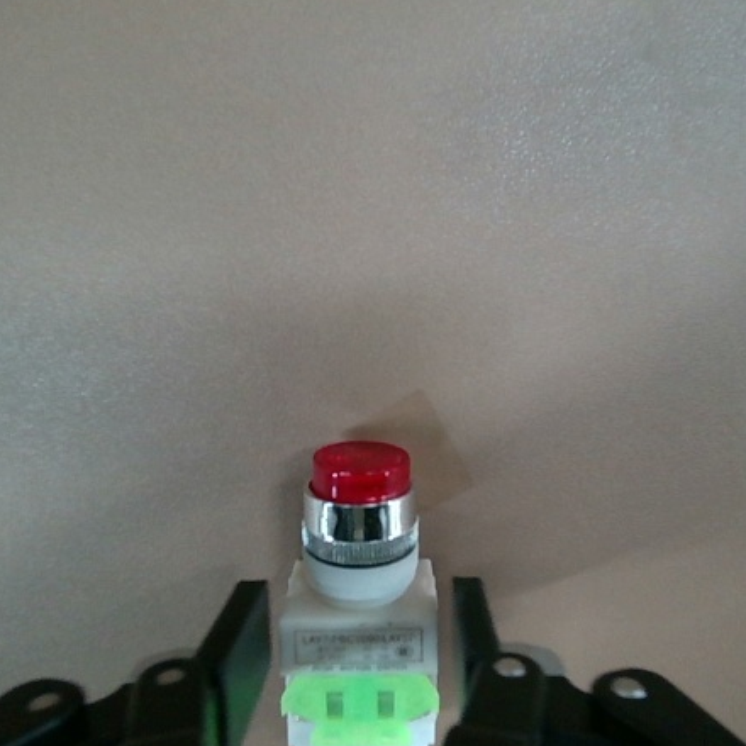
tool tip to the red button, distance please
[mm] Answer: 42 mm
